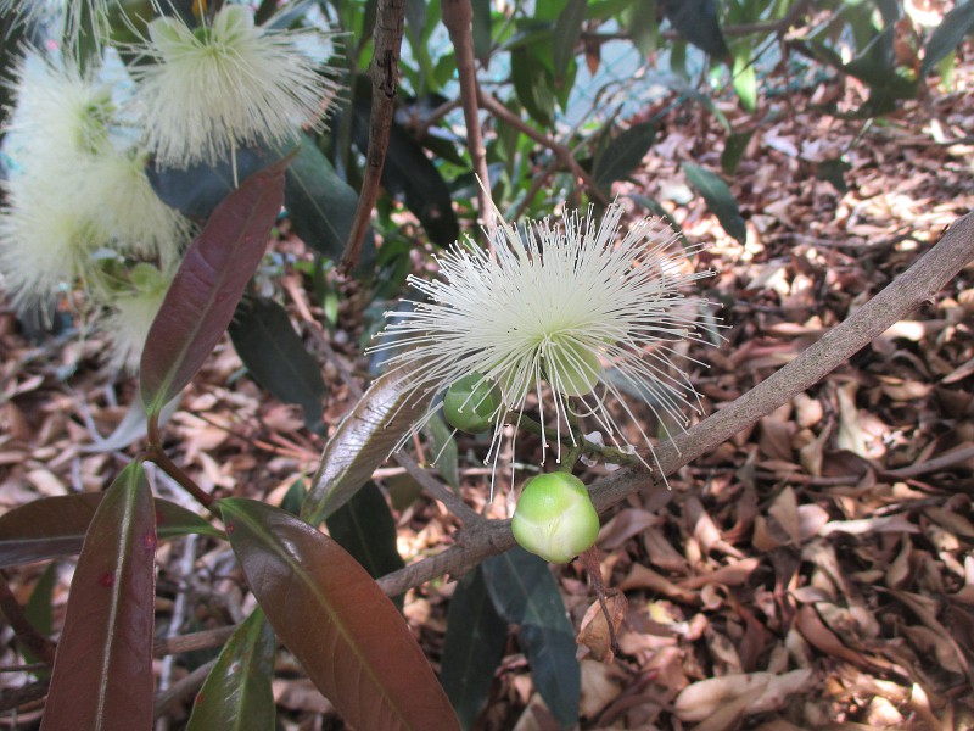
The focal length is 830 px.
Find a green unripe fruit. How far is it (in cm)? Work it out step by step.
Location: (555, 518)
Opposite edges: (546, 475), (565, 562)
Size in pixels = sqrt((565 - 546)**2 + (562 - 475)**2) = 89 px
Real size ~ 1.7 cm
Depth = focal length * real size / size in pixels = 830 * 1.7 / 89 = 15.9 cm
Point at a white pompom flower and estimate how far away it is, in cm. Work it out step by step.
Location: (558, 325)
Opposite edges: (380, 333), (711, 325)
Size in pixels = sqrt((711 - 380)**2 + (333 - 325)**2) = 331 px
Real size ~ 7.7 cm
Depth = focal length * real size / size in pixels = 830 * 7.7 / 331 = 19.3 cm
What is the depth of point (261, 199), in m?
0.193
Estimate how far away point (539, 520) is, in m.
0.155
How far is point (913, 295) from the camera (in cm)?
16.7
